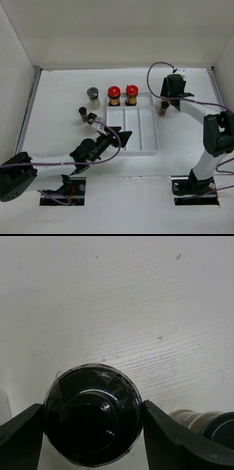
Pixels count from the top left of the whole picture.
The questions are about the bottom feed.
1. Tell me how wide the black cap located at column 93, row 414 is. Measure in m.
Probably around 0.052 meters.
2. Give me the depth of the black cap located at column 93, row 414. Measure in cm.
About 12.5 centimeters from the camera.
